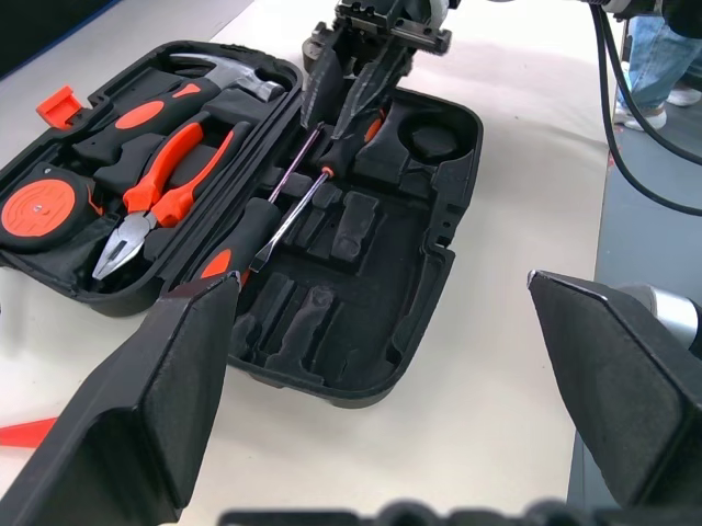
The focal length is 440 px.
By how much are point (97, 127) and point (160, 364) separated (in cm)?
31.7

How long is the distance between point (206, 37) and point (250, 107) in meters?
0.168

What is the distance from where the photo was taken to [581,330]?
8.1 cm

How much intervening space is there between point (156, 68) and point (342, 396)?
325mm

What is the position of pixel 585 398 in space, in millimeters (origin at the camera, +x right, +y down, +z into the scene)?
(44, 25, 80)

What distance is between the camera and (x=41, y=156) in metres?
0.293

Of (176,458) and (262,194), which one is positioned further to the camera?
(262,194)

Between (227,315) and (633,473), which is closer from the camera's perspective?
(633,473)

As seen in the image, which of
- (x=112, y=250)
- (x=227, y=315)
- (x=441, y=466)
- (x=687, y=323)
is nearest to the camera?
(x=227, y=315)

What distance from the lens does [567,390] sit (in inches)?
3.40

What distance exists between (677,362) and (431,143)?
10.95 inches

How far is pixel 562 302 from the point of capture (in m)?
0.089

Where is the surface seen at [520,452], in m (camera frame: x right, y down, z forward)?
(0.087, 0.097, 0.220)

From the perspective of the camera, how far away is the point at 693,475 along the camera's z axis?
0.059 metres

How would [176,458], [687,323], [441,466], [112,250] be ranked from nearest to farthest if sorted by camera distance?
[176,458], [441,466], [112,250], [687,323]

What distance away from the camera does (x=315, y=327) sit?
0.229 metres

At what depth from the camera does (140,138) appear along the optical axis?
0.306 meters

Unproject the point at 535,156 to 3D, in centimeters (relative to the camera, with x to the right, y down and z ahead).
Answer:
(14.9, -8.7, 34.6)

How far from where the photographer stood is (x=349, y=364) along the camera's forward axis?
0.762ft

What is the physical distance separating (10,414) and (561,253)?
0.339 m

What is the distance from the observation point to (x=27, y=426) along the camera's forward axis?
0.219m

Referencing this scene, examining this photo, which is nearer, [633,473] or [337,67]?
[633,473]

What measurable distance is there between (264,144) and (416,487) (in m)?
0.232
